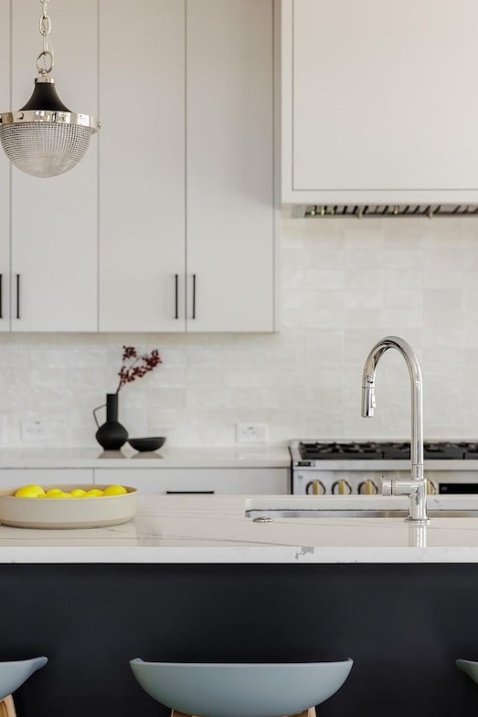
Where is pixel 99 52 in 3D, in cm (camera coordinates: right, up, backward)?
(-57, 124, -357)

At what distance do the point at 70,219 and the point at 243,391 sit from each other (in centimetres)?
105

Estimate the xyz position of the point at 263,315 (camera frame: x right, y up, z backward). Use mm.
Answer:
(99, 173, -3565)

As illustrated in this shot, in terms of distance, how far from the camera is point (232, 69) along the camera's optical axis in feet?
11.7

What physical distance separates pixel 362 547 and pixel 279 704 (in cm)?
34

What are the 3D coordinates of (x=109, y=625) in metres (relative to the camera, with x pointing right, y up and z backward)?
(-0.27, -0.56, -1.85)

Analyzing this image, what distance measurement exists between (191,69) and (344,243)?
996 mm

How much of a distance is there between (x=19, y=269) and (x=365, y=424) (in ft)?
5.32

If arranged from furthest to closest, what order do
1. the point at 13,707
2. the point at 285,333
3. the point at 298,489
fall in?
1. the point at 285,333
2. the point at 298,489
3. the point at 13,707

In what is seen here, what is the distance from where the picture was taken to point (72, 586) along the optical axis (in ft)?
6.07

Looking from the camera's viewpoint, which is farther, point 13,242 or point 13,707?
point 13,242

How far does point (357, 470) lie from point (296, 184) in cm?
112

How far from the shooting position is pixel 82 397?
3875mm

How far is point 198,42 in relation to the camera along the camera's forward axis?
357 centimetres

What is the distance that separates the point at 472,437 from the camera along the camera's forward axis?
391 centimetres

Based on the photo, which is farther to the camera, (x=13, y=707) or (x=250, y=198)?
(x=250, y=198)

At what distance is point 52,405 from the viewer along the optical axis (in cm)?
387

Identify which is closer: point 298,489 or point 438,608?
point 438,608

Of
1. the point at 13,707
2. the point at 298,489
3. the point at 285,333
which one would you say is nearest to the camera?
the point at 13,707

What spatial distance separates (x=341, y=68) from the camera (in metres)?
3.44

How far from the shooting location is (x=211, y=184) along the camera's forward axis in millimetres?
3570

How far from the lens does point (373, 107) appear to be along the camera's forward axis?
3.44m

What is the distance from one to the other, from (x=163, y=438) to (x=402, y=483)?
5.89 feet
